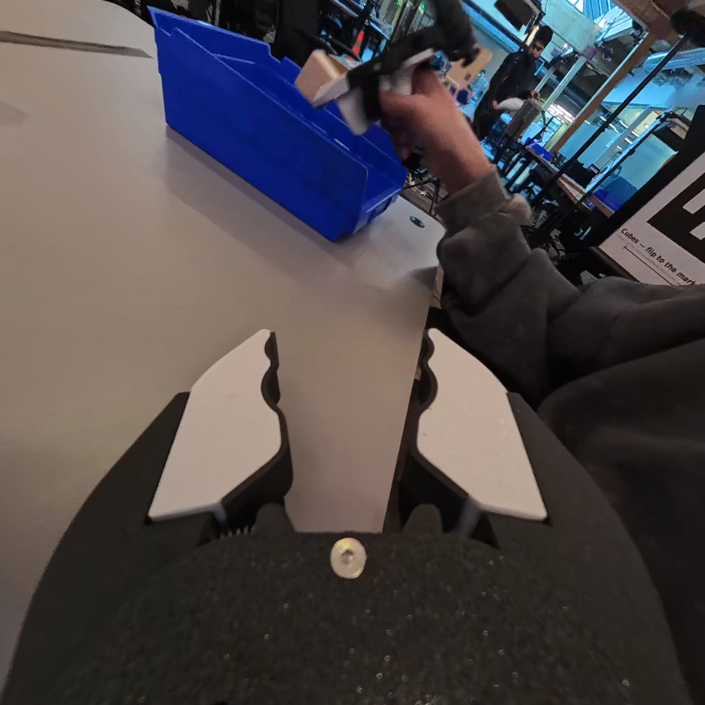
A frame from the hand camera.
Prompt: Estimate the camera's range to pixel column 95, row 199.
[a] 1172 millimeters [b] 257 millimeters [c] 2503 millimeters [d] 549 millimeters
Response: b

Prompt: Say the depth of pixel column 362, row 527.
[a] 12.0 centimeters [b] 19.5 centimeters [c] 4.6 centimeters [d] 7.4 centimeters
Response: b

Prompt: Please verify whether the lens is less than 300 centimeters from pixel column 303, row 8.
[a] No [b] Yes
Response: b

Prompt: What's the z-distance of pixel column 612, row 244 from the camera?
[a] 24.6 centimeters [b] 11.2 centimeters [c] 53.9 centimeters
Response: c

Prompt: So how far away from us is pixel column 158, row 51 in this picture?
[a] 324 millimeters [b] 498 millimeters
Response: a

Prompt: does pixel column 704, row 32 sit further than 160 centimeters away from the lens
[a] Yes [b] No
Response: a

